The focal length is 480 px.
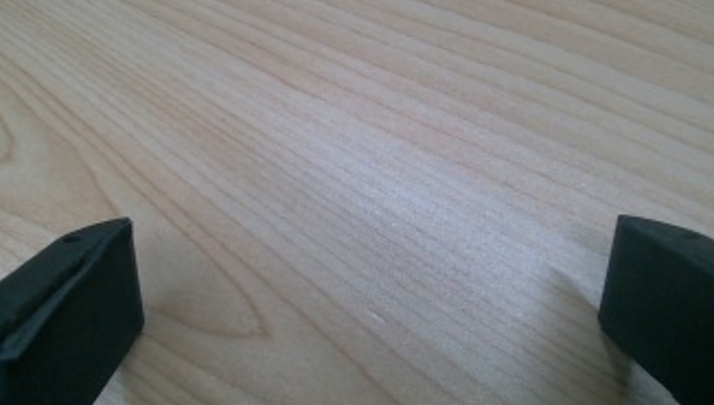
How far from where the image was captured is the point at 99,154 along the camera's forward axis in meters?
0.11

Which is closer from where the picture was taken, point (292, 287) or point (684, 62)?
point (292, 287)

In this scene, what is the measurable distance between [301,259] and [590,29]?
10.4 centimetres

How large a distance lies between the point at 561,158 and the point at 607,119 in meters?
0.02

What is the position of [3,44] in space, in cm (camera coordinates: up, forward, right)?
(4.3, 12.3, -9.7)

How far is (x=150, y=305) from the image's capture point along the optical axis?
95mm

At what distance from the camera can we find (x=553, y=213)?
0.11 m

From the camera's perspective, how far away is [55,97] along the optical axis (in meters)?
0.12

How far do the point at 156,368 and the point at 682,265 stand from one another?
0.295 ft

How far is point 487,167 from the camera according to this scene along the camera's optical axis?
0.374 feet

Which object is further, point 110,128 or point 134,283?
point 110,128

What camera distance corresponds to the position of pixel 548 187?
113 mm

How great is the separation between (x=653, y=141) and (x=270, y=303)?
0.10 m

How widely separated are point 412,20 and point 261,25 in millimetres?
42

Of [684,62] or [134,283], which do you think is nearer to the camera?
[134,283]

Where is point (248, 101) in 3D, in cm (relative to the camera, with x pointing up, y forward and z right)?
(2.5, 11.9, -2.8)

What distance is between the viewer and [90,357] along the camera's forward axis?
0.214 ft

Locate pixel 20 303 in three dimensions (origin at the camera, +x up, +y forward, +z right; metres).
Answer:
(-0.012, 0.054, -0.040)

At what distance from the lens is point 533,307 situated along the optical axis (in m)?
0.10

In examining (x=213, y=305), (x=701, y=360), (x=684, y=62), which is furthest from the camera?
(x=684, y=62)

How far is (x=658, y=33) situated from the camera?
13.7cm

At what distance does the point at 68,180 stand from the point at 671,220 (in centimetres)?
13.8

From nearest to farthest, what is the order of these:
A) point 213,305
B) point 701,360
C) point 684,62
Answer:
point 701,360 < point 213,305 < point 684,62
